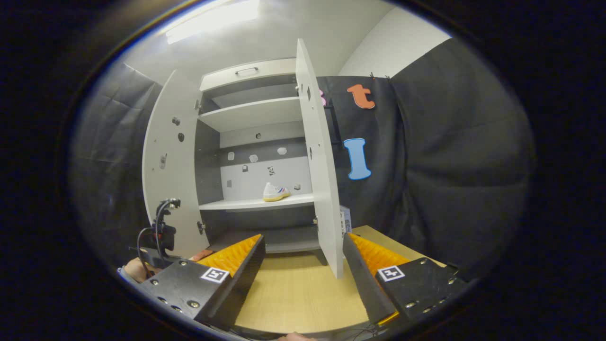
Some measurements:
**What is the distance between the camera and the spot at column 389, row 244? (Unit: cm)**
63.3 centimeters, roughly.

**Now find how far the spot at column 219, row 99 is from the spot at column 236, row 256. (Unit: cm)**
Straight line: 92.3 centimeters.

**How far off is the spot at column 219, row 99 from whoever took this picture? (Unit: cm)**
Around 67.8 centimeters.

